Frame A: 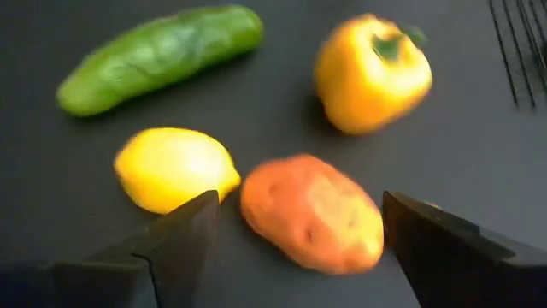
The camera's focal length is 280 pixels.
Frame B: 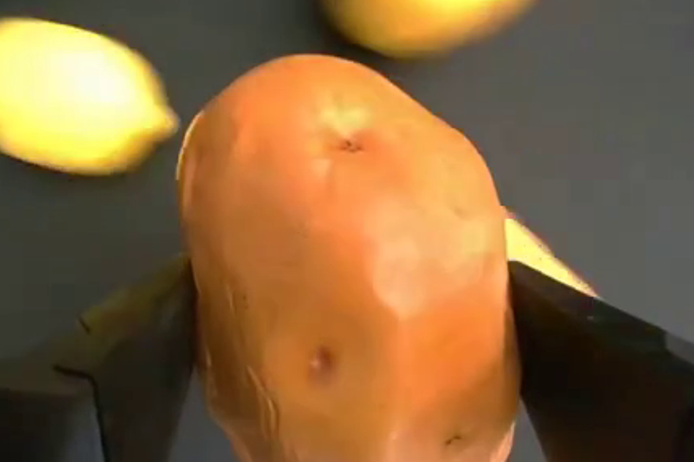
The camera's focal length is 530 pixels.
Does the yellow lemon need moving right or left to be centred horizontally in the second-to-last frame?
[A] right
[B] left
A
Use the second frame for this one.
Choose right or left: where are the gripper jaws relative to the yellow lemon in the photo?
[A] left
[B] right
B
